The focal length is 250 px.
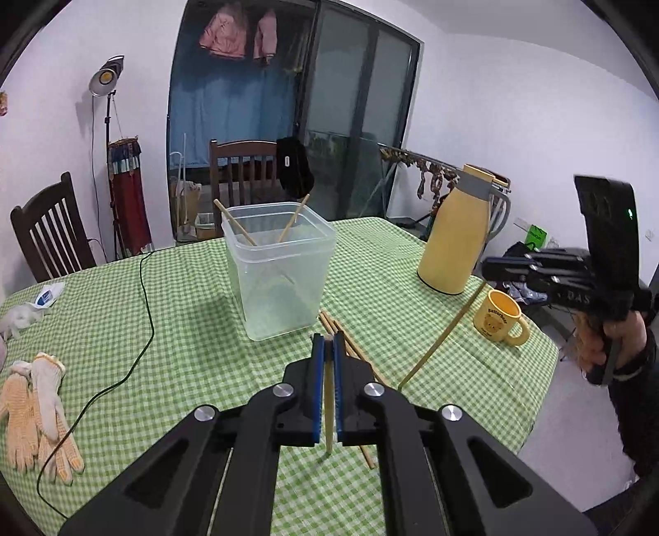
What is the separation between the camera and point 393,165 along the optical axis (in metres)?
2.49

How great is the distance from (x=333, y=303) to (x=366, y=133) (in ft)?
7.74

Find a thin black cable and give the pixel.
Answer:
(146,297)

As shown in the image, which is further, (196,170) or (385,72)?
(196,170)

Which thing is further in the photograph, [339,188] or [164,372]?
[339,188]

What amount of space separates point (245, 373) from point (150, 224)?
1.77m

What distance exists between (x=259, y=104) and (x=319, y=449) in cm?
331.0

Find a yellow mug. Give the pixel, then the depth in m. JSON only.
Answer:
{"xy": [500, 317], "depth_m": 0.428}

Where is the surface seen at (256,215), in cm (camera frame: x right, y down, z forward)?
(-11.8, -10.6, 40.7)

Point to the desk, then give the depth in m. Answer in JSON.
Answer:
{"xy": [197, 330], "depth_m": 0.383}

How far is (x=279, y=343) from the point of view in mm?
393

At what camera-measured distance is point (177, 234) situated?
190.6 cm

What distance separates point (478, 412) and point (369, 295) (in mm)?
324

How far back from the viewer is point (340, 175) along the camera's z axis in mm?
2451

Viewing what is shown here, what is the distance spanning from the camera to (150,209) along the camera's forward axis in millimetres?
1462

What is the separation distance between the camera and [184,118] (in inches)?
83.76

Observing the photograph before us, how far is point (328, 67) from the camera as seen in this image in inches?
64.83

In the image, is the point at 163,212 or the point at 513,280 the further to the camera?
the point at 163,212

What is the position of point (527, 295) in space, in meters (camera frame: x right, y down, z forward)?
(1.311, 0.114, 1.267)

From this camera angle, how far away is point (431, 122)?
2381mm
